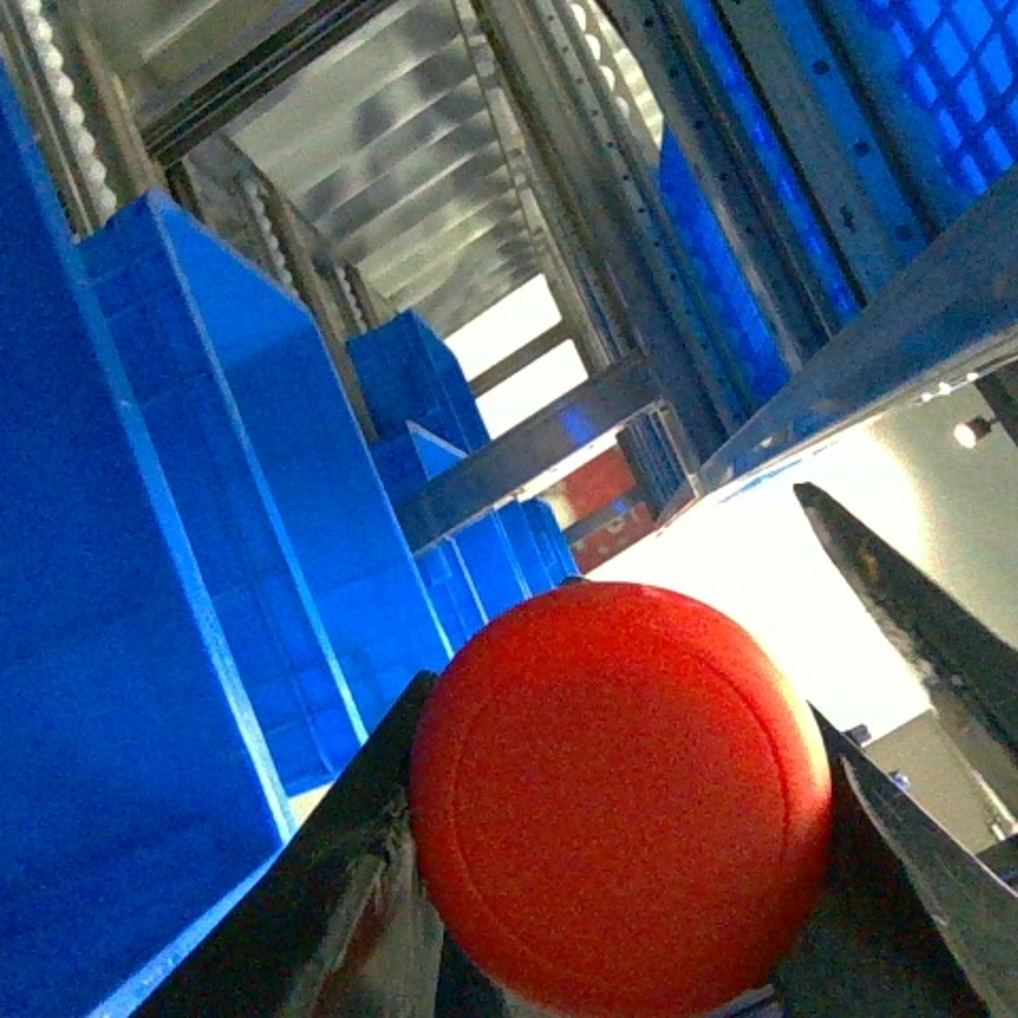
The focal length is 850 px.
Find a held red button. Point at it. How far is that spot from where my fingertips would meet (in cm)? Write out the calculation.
Where the fingertips would meet: pixel (580, 700), depth ≈ 10.2 cm
Held red button: pixel (616, 826), depth ≈ 7.1 cm
Forward = object depth − fingertip depth = 7.1 − 10.2 = -3.1 cm
Right of the fingertips ≈ 0.0 cm
Down from the fingertips ≈ 0.4 cm
Distance = √(forward² + right² + down²) = √((-3.1)² + 0.0² + 0.4²) = 3.1 cm
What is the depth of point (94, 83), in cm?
100.4
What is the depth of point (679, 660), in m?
0.072
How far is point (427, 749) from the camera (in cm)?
7.4
